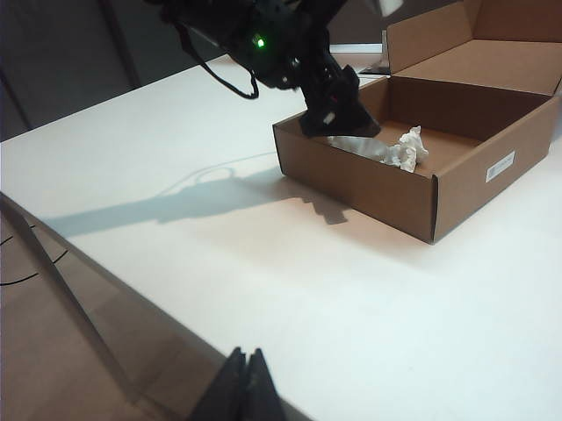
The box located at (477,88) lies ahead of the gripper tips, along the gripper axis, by 37.3 centimetres.
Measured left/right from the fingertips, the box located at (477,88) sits 20.4 centimetres right.
